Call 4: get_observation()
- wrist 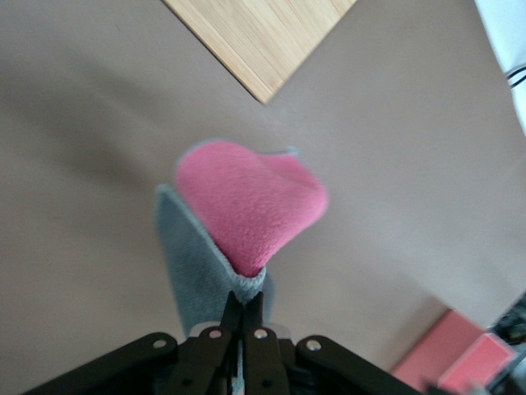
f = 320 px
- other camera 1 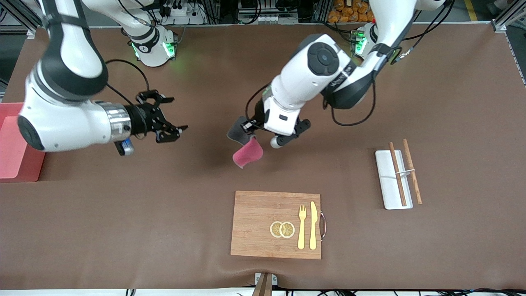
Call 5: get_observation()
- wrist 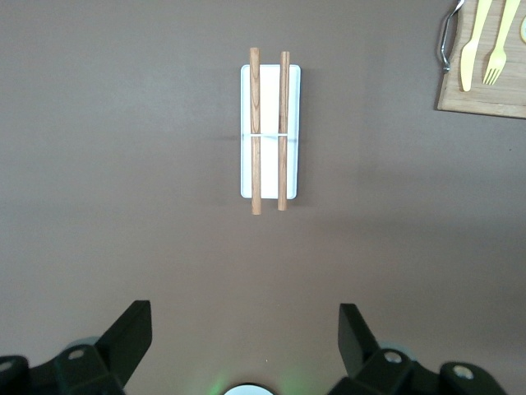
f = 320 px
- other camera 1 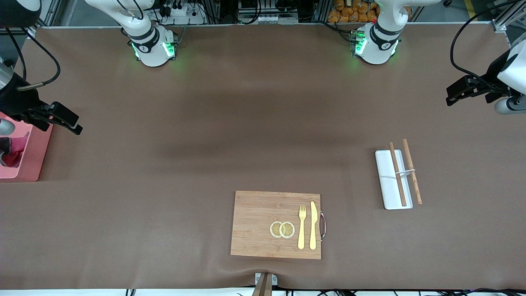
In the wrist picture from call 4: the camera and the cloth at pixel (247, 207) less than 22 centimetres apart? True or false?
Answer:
True.
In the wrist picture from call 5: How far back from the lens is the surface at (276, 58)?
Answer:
About 56.6 centimetres.
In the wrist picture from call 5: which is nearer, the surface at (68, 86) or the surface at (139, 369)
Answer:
The surface at (68, 86) is closest.
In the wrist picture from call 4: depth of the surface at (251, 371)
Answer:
Roughly 9.0 centimetres.
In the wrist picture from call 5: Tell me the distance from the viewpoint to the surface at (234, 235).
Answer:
Its depth is about 64.0 centimetres.
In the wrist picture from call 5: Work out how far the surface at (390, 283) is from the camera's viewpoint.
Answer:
About 64.2 centimetres.
